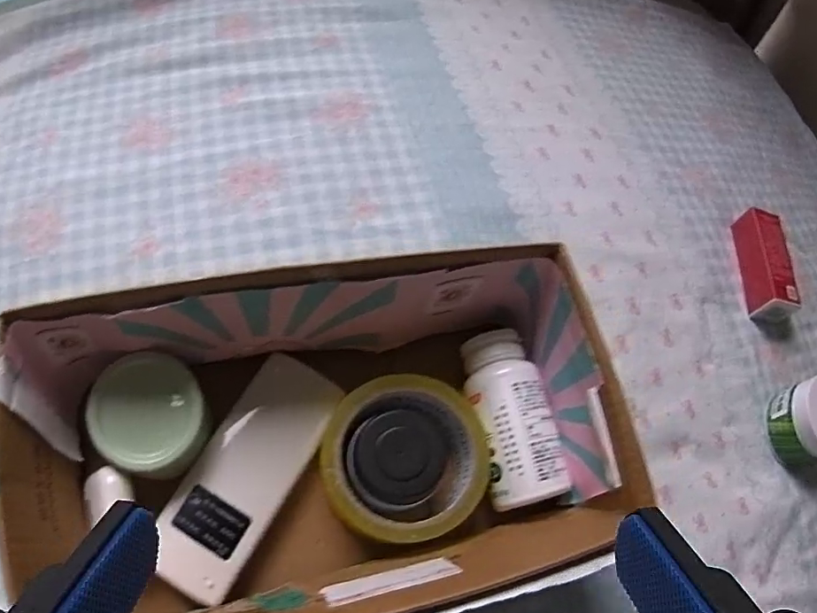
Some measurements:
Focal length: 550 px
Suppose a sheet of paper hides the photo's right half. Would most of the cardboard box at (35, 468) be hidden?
no
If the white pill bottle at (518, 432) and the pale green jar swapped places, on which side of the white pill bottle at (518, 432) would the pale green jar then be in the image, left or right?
right
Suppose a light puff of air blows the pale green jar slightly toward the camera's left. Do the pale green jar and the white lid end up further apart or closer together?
further apart
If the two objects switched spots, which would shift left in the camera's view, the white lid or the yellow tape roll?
the white lid
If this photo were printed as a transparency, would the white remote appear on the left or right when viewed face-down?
right
